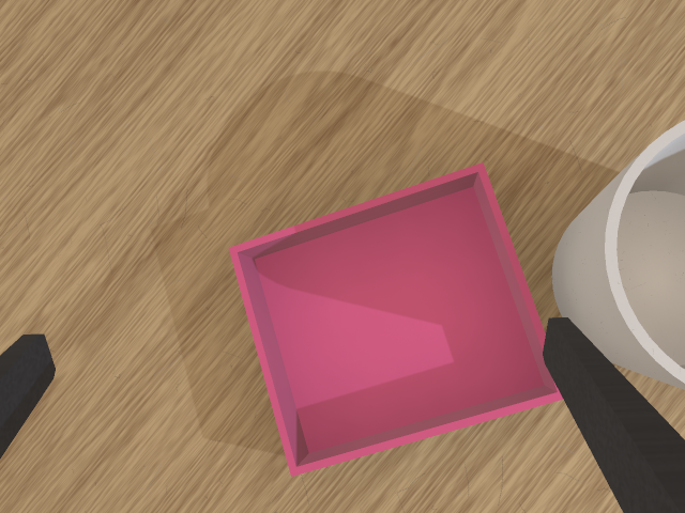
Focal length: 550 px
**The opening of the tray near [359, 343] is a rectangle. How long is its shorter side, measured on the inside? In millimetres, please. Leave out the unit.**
100

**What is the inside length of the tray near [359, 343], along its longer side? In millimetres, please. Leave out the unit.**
116

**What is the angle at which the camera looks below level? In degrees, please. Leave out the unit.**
79

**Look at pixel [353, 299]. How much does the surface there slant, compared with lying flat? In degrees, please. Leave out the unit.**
0

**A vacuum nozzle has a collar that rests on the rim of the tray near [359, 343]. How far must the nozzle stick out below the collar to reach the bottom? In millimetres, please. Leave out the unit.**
27

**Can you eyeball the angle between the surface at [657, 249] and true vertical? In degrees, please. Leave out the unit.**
90

